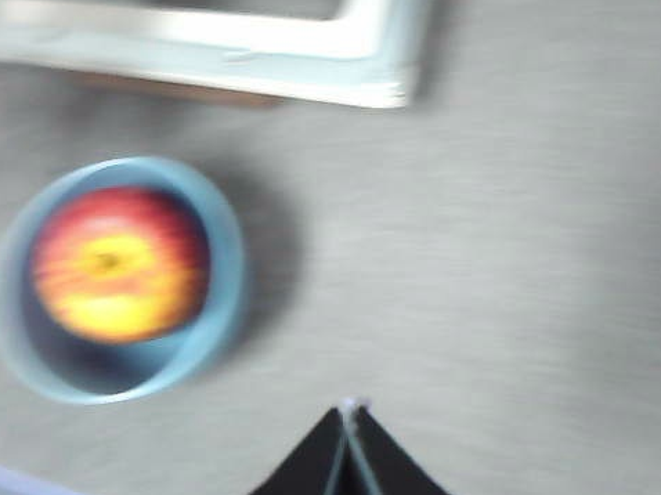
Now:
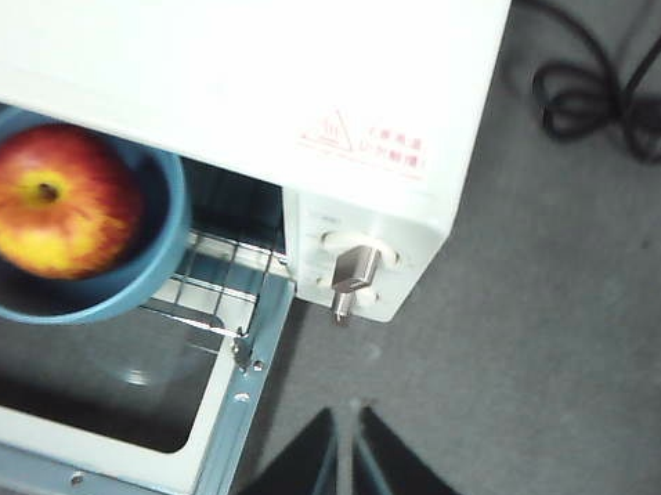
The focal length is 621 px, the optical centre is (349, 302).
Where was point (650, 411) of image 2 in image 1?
out of view
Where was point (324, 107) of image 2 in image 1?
out of view
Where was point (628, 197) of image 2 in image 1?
out of view
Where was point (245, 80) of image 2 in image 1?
out of view
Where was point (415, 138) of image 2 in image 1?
out of view
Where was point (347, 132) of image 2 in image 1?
out of view
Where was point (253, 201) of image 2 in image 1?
out of view
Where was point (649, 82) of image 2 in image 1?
out of view
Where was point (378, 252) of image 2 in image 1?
out of view
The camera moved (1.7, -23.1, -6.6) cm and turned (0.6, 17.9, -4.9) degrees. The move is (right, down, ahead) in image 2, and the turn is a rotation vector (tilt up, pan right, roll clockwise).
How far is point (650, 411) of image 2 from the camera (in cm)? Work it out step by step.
Match in image 1: out of view, so can't triangulate
Estimated depth: about 44.9 cm
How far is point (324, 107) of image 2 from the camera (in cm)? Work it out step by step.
Match in image 1: out of view, so can't triangulate
Estimated depth: about 25.2 cm
